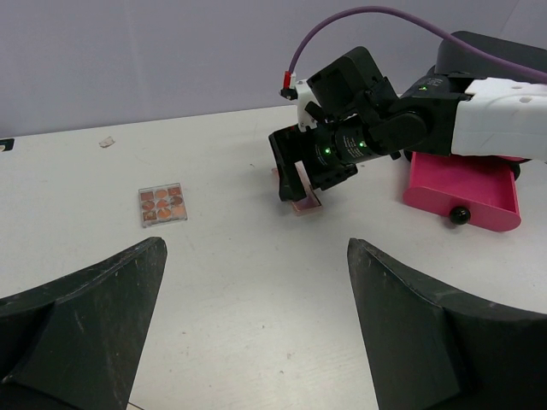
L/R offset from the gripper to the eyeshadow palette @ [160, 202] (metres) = left: 0.16
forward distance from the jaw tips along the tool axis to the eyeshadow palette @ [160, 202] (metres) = 0.25
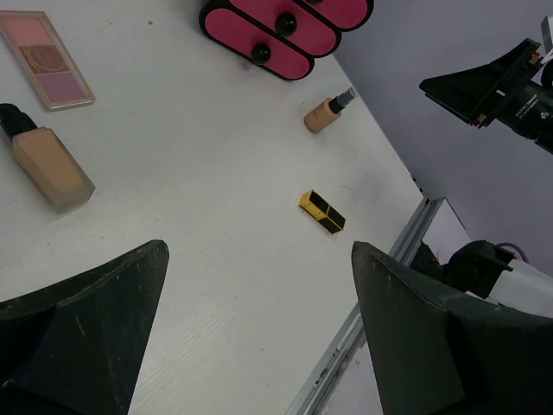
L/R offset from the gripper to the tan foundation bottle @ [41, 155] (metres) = left: 0.19
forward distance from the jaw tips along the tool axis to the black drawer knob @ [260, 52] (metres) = 0.41
